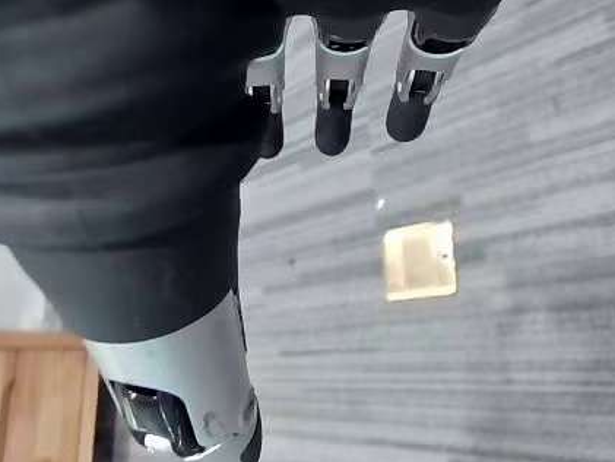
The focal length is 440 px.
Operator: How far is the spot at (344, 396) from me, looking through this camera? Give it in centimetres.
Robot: ~78.1 centimetres
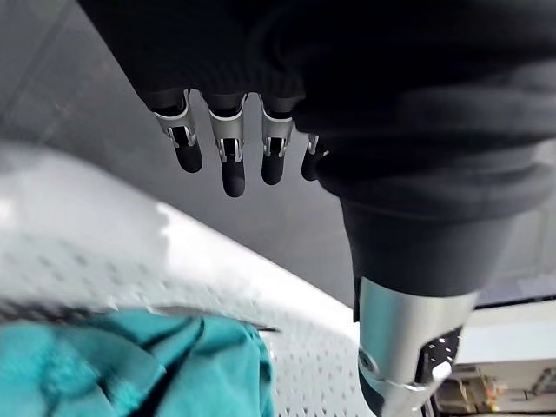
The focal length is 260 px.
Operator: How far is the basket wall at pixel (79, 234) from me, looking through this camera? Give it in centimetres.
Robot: ~11.8 centimetres
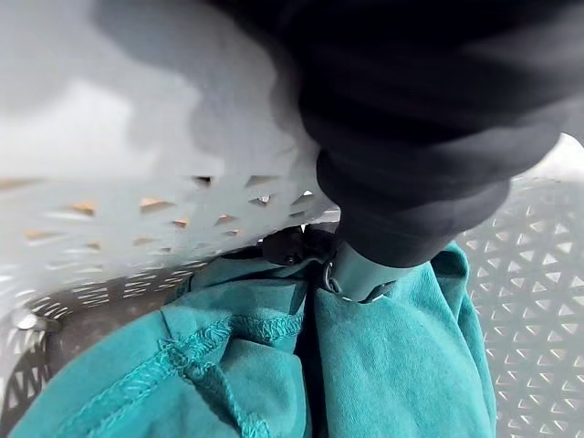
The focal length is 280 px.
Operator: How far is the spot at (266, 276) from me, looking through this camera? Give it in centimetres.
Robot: ~10.5 centimetres
